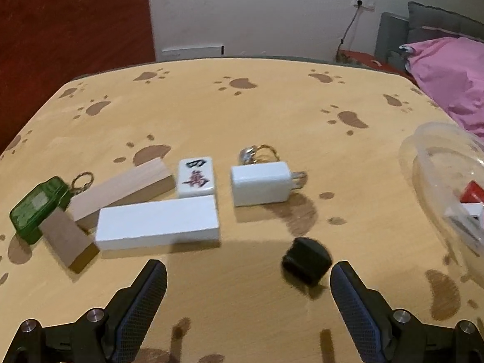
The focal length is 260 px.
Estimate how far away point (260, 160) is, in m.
0.236
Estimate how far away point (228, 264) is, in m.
0.165
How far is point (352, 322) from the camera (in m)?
0.087
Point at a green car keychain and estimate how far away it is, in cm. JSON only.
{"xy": [50, 195], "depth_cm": 17.4}
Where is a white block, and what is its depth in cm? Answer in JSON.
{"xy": [178, 219], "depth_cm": 17.0}
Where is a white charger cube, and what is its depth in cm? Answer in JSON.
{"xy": [259, 182], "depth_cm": 18.0}
